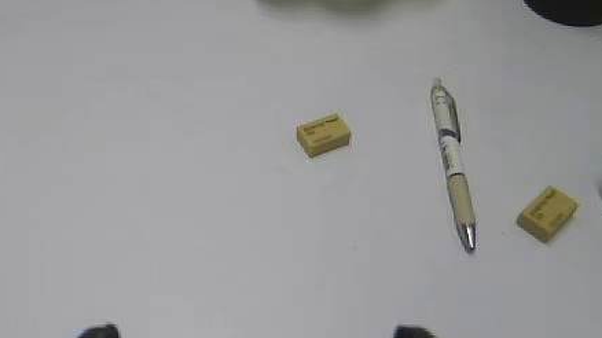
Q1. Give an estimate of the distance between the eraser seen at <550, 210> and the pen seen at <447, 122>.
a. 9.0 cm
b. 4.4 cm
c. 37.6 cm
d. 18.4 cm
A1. a. 9.0 cm

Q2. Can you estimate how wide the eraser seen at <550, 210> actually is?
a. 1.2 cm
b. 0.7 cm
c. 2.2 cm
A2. c. 2.2 cm

